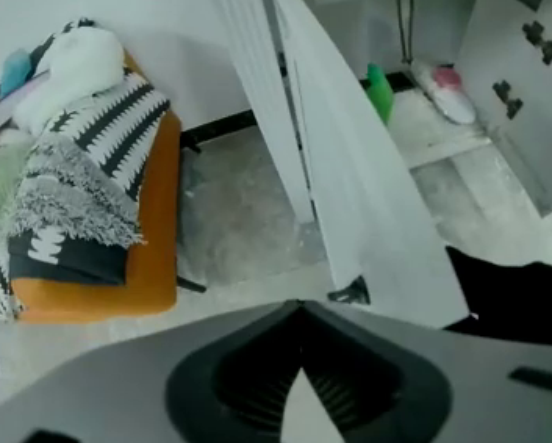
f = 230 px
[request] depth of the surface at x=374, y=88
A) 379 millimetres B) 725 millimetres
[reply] A
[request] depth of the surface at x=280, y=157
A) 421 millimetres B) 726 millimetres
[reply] A
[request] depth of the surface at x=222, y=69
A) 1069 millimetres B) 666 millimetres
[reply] B
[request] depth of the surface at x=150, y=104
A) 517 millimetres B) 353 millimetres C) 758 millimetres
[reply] A
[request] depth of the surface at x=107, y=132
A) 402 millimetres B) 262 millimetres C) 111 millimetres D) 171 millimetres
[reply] A
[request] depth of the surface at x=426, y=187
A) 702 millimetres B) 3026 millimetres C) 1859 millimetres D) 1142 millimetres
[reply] A
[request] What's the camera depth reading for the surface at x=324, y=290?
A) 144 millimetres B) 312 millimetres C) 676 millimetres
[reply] C
